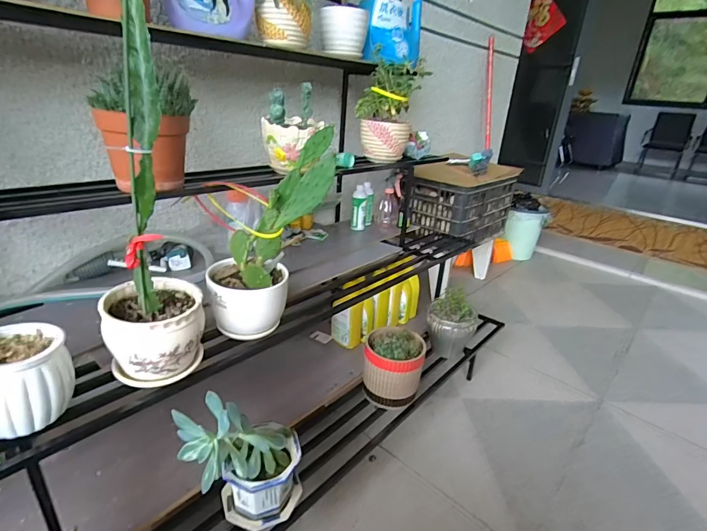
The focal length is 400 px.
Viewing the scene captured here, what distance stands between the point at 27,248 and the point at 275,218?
55.9 centimetres

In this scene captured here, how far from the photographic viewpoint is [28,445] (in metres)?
0.479

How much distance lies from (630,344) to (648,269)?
109.1 centimetres

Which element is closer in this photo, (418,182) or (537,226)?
(418,182)

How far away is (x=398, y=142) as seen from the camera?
3.400ft

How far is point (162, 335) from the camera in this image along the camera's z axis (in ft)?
1.738

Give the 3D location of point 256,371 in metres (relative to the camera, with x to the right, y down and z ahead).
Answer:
(-0.259, 0.284, 1.059)

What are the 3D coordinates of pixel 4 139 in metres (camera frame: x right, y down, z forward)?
(-0.646, -0.233, 0.734)

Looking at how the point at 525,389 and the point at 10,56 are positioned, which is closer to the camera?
the point at 10,56

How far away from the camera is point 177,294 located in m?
0.619

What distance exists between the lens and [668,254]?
2.029 meters

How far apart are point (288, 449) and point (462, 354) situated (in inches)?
24.24

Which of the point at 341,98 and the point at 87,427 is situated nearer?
the point at 87,427

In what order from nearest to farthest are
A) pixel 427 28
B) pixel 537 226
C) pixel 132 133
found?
pixel 132 133, pixel 427 28, pixel 537 226

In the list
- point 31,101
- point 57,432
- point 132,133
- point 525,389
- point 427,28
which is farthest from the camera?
point 427,28

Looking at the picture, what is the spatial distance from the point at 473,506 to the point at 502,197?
1087mm

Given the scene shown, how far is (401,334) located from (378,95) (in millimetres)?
619

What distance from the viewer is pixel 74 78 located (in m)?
0.771

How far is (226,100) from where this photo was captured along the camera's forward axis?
100.4 centimetres

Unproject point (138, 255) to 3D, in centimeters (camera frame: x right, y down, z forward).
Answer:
(-27.9, -1.3, 51.4)

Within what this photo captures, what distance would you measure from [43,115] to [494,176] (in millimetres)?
1424

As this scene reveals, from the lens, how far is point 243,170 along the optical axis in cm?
114.0

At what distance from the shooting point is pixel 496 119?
2013mm
